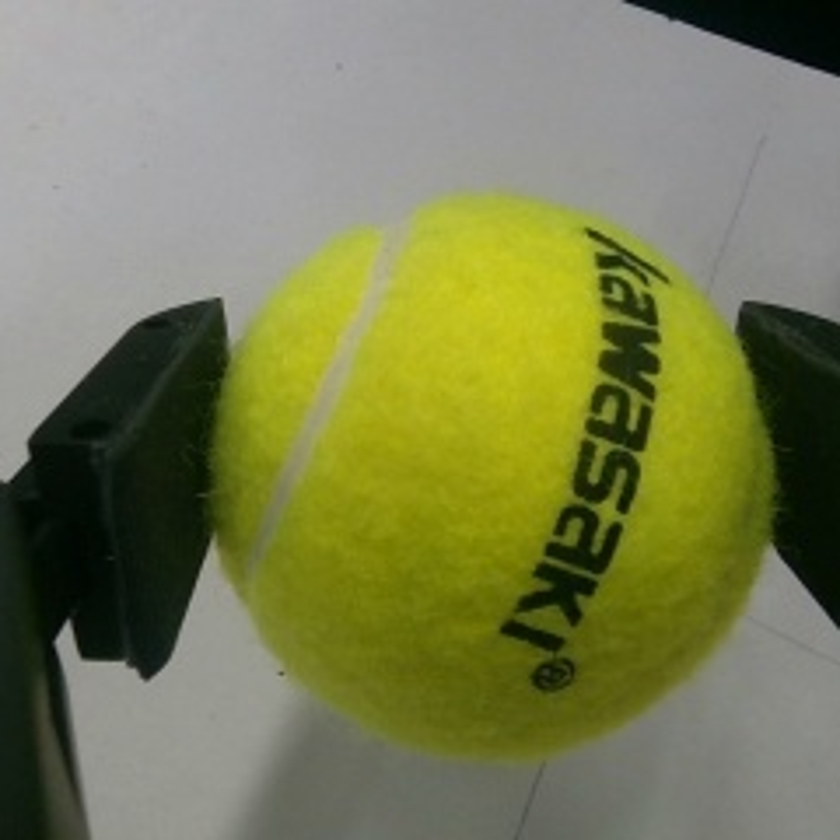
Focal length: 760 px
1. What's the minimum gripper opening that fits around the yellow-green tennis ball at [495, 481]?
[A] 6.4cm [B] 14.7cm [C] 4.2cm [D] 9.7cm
[A]
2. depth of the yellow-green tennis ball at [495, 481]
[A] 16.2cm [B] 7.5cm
[B]
